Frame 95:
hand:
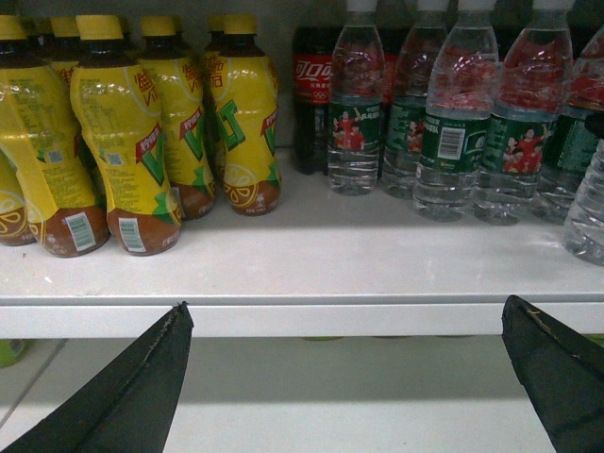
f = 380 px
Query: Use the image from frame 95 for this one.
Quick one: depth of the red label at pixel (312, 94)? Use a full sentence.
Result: The distance between the lens and the red label at pixel (312, 94) is 18.9 inches.
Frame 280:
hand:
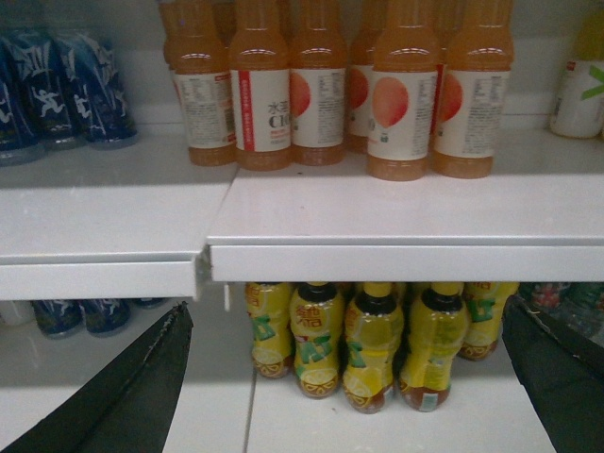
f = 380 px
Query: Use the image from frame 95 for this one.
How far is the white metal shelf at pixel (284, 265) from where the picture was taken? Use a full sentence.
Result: The white metal shelf at pixel (284, 265) lies at roughly 14.0 inches from the camera.
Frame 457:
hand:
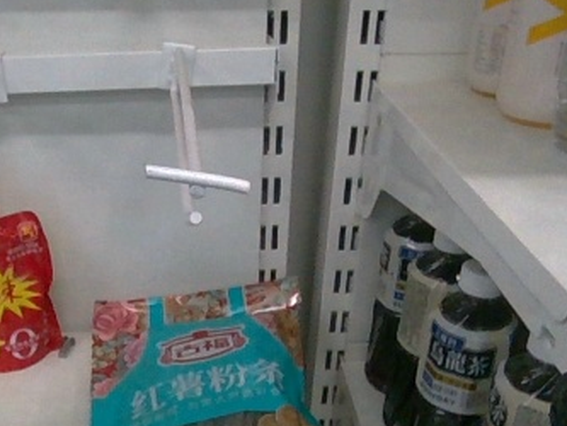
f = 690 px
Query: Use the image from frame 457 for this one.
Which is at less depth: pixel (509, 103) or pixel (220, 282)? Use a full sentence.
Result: Comparing pixel (509, 103) with pixel (220, 282), the nearer to the camera is pixel (509, 103).
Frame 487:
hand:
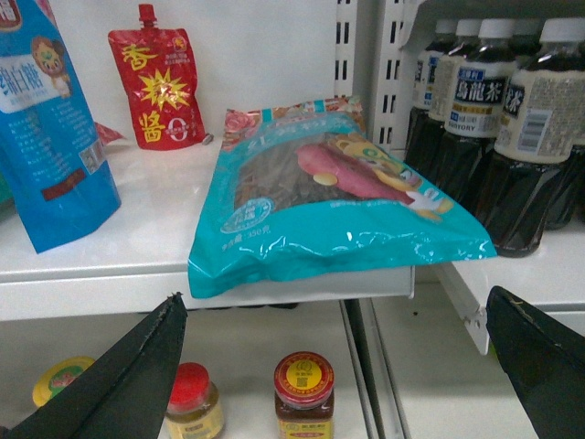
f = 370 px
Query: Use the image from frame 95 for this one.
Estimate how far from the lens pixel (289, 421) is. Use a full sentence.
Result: The camera is separated from pixel (289, 421) by 19.4 inches.
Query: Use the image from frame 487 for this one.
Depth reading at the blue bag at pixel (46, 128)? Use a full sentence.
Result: The z-distance from the camera to the blue bag at pixel (46, 128) is 11.0 inches.
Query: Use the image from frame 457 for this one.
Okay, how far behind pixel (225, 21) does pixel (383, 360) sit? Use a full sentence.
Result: Seen from the camera, pixel (383, 360) lies further off than pixel (225, 21) by about 4.1 inches.
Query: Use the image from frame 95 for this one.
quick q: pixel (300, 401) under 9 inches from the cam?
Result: No.
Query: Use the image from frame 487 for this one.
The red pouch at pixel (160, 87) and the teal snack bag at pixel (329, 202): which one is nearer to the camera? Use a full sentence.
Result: Out of the red pouch at pixel (160, 87) and the teal snack bag at pixel (329, 202), closest to the camera is the teal snack bag.
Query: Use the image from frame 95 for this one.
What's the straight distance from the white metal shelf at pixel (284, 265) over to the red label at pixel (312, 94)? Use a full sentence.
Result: As the crow flies, the white metal shelf at pixel (284, 265) to the red label at pixel (312, 94) is 9.5 inches.
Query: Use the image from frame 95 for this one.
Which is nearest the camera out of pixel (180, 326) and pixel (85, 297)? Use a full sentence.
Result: Looking at pixel (180, 326) and pixel (85, 297), what sits nearer the lens is pixel (180, 326).
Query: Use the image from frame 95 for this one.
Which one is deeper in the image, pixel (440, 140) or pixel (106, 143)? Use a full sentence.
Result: For pixel (106, 143) versus pixel (440, 140), the deeper object is pixel (440, 140).
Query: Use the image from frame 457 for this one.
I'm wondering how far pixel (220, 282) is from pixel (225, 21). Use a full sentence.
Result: The direct distance between pixel (225, 21) and pixel (220, 282) works out to 9.8 inches.
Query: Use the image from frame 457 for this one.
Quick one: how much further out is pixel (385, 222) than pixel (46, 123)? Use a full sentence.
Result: With pixel (46, 123) set to zero depth, pixel (385, 222) sits at 3.9 inches.
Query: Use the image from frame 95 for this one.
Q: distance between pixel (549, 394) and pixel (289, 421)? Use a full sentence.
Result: distance from pixel (549, 394) to pixel (289, 421) is roughly 18.3 inches
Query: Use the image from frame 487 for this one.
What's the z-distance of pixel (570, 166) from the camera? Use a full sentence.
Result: Looking through the camera, pixel (570, 166) is about 14.7 inches away.
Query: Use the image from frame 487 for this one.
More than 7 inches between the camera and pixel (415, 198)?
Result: Yes.
